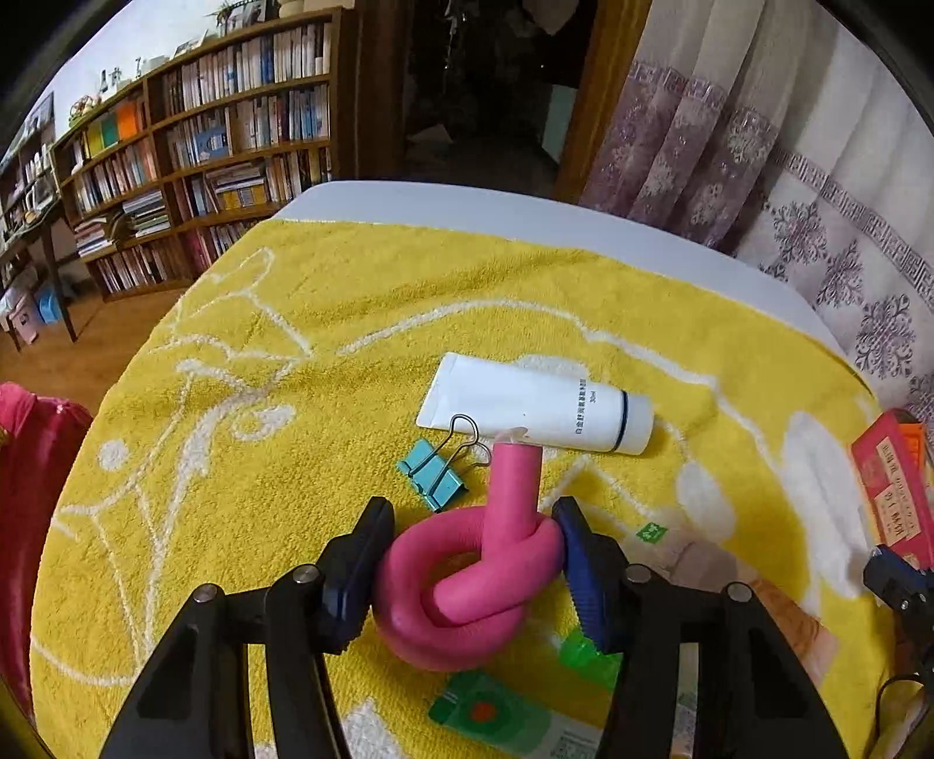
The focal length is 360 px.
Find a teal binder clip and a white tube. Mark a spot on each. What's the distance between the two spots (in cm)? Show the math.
Teal binder clip: pixel (435, 476), depth: about 13.2 cm
White tube: pixel (543, 409), depth: about 14.7 cm
Difference across the image: about 5.0 cm
Depth difference = 14.7 - 13.2 = 1.5 cm
Straight-line distance = sqrt(difference across the image^2 + depth difference^2) = sqrt(5.0^2 + 1.5^2) = 5.2 cm
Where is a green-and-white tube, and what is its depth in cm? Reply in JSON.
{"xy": [497, 716], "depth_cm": 8.2}
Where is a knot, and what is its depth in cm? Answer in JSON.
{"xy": [467, 578], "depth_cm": 8.8}
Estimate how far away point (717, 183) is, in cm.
42.9
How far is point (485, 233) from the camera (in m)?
0.285
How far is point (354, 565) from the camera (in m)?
0.081
